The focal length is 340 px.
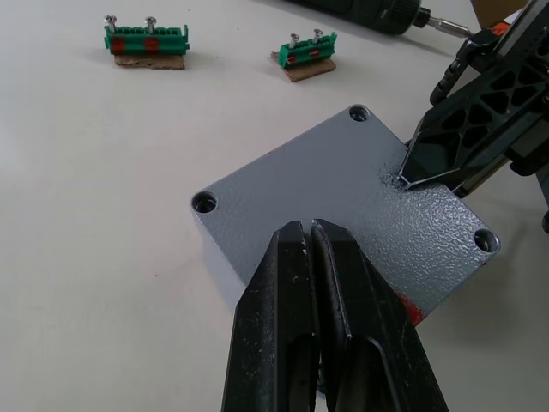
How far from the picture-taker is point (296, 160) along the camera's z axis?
12.4 cm

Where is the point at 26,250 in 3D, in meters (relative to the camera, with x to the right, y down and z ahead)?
(-0.105, 0.019, 0.140)

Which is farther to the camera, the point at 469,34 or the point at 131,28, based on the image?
the point at 469,34

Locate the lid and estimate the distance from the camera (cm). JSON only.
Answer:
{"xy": [360, 207], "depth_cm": 11.5}

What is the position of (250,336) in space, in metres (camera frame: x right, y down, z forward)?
(-0.004, 0.023, 0.060)

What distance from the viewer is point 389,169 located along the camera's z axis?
12.3 cm

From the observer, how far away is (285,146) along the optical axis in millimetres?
127

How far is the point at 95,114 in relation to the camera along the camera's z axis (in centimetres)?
18.4

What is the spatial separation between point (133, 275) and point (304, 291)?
10.5 cm

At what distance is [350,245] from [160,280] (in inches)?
3.91

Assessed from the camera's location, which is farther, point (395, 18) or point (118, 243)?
point (395, 18)

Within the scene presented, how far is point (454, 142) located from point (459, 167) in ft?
0.034

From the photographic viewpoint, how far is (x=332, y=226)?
0.301 feet

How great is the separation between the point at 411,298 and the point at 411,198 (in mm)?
35

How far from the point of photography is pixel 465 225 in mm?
113

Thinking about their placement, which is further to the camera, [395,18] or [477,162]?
[395,18]

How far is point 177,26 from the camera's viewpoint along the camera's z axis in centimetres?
23.8

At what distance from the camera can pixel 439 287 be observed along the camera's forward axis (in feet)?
0.339
